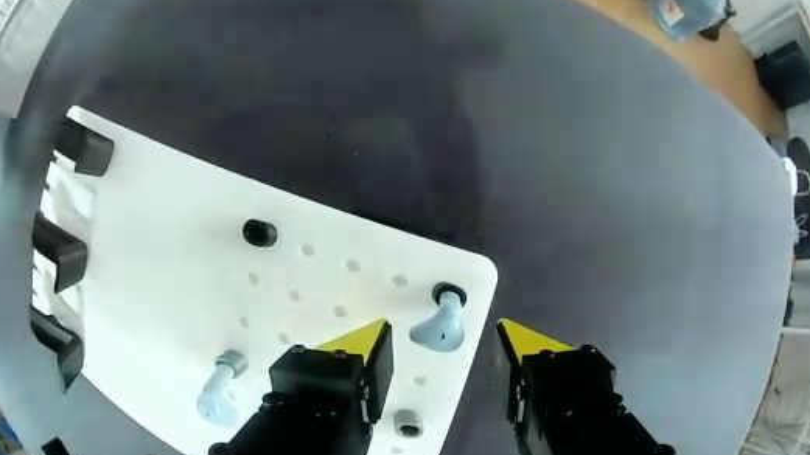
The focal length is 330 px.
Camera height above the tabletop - 5.6 inches
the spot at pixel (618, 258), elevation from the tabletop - 0.0 inches
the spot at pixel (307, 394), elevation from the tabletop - 2.6 inches
